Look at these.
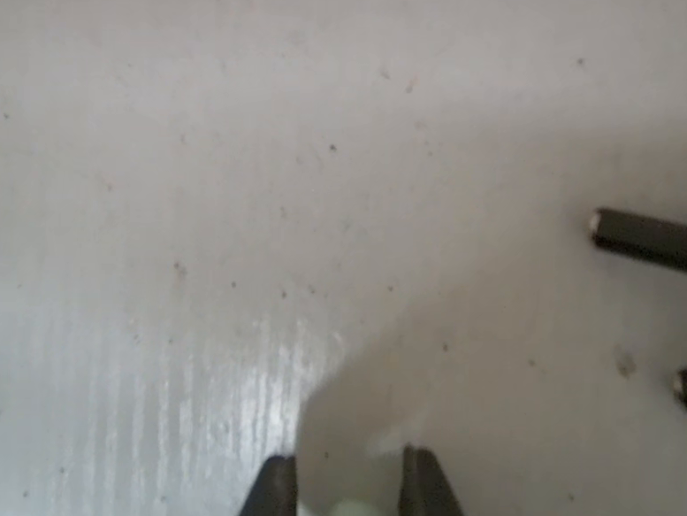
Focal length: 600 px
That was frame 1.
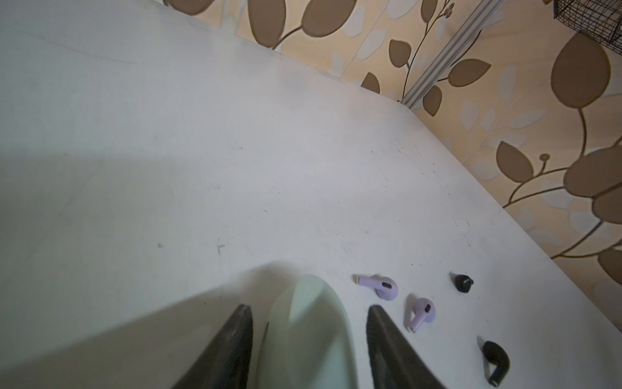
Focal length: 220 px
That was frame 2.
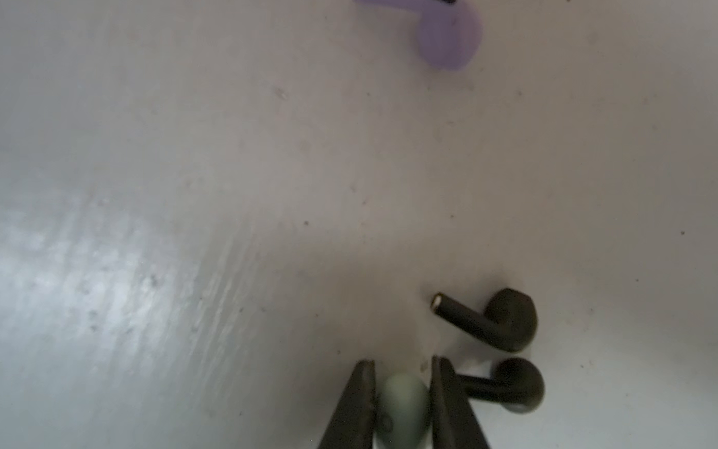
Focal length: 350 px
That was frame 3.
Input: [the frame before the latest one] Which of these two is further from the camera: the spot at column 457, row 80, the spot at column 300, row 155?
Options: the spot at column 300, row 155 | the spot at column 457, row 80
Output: the spot at column 457, row 80
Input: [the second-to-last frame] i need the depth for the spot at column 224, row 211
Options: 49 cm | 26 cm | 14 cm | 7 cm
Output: 14 cm
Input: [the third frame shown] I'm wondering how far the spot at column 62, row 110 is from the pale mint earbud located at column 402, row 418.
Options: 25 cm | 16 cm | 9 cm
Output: 9 cm
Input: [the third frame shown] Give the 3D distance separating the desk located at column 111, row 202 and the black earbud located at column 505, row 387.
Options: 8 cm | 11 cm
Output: 11 cm
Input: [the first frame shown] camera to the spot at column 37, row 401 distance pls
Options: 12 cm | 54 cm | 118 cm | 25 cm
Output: 12 cm
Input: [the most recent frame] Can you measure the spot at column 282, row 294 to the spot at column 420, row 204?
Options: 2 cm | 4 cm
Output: 4 cm
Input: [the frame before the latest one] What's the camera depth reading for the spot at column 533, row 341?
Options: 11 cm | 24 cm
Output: 24 cm
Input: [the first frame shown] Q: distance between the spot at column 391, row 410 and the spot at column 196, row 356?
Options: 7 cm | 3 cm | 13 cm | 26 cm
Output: 3 cm
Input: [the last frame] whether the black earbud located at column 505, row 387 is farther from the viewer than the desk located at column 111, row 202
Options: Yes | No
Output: Yes
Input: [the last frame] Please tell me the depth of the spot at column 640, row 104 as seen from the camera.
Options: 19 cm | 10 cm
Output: 10 cm
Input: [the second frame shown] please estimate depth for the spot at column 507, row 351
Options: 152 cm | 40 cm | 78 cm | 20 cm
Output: 20 cm
